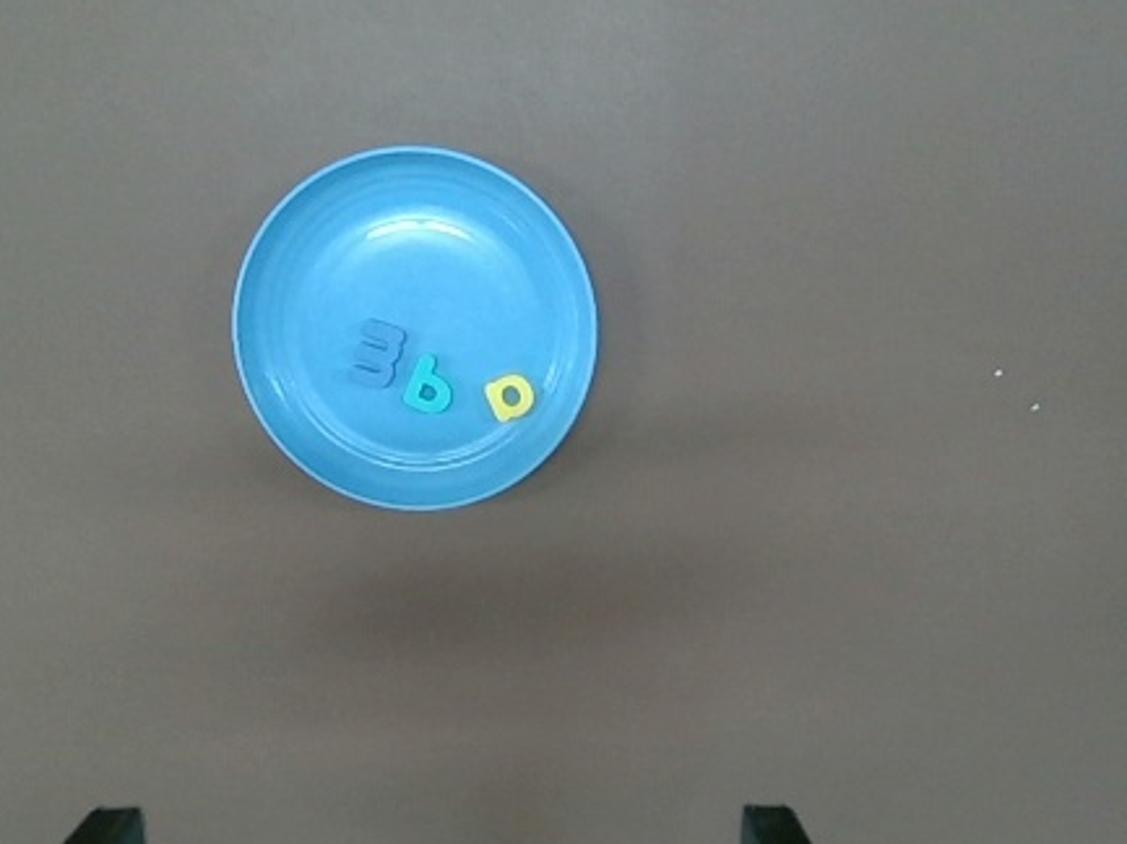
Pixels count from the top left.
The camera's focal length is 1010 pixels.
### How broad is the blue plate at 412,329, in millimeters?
197

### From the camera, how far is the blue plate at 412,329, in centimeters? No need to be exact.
57

